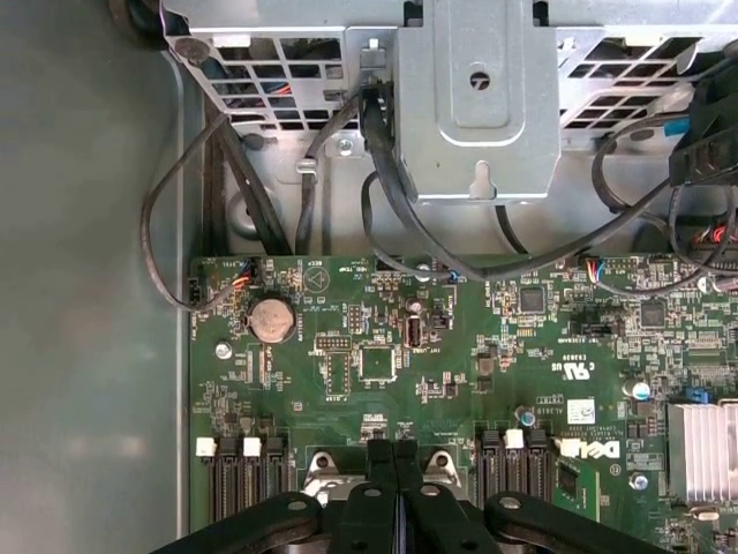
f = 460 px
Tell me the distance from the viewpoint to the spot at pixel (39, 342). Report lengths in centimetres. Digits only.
12.1

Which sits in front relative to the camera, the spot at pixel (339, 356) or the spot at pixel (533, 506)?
spot at pixel (533, 506)

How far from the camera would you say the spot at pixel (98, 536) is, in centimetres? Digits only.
14.6

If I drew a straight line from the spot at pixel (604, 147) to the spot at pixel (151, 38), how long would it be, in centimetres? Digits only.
19.7

